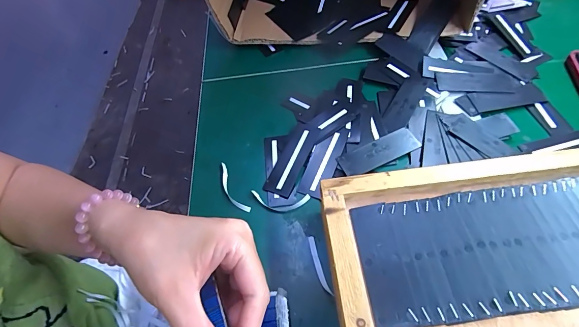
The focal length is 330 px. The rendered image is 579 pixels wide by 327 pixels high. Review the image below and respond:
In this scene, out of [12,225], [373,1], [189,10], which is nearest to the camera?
[12,225]

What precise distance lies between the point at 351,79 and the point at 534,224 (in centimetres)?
26.6

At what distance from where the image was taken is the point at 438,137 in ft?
1.19

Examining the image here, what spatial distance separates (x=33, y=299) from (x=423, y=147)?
40.8 centimetres

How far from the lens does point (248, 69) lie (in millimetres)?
470

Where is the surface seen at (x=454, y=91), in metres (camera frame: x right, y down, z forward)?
(0.204, -0.089, 0.404)

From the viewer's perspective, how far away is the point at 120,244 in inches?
7.82

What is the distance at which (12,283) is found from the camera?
292 millimetres

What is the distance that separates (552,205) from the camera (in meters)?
0.26

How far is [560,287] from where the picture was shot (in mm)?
223

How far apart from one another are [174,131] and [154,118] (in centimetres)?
11.8

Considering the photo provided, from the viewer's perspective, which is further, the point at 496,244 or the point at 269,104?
the point at 269,104

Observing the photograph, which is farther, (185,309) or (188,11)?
(188,11)

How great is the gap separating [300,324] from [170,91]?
1525 millimetres

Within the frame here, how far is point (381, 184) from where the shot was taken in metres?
0.27

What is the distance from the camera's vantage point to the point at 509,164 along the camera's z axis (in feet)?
0.89

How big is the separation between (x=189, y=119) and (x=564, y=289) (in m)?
1.48

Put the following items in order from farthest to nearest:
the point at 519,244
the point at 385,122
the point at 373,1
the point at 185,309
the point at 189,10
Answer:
the point at 189,10, the point at 373,1, the point at 385,122, the point at 519,244, the point at 185,309

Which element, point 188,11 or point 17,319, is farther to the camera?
point 188,11

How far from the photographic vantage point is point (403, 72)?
0.42 m

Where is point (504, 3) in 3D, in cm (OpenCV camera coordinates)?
(33.3, -24.7, 50.4)

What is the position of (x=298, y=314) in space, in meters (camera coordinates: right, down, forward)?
(0.007, 0.128, 0.279)

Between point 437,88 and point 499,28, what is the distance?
177mm
